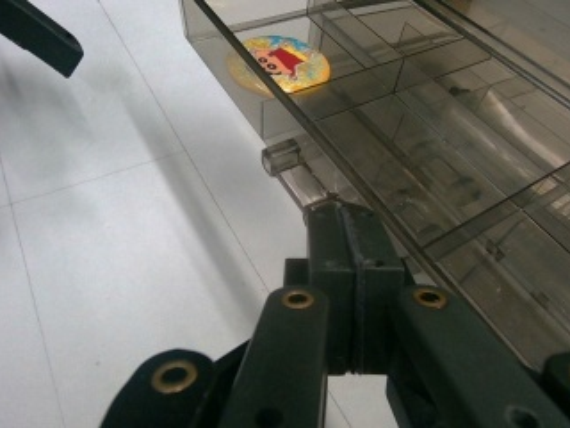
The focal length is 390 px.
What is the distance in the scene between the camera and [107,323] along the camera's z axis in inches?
6.64

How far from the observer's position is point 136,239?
0.195 m

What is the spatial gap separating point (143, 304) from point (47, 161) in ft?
0.354

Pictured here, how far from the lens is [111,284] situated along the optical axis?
180 millimetres

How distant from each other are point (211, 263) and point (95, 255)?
0.055 metres

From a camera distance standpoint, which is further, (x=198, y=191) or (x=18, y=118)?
(x=18, y=118)

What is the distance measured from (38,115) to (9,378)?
6.22 inches

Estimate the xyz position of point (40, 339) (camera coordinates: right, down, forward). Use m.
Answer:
(-0.101, 0.052, 0.163)

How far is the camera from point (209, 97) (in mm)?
265

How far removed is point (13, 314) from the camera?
0.168m

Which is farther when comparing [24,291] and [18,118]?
[18,118]

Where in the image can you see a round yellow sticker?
[276,61]

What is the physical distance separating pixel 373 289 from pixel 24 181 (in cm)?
21.0

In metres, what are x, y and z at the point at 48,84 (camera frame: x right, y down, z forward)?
(-0.154, -0.084, 0.259)

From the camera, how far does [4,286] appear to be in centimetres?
17.5

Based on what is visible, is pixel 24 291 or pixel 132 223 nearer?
pixel 24 291

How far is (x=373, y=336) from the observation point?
77 millimetres

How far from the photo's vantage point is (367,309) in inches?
3.00
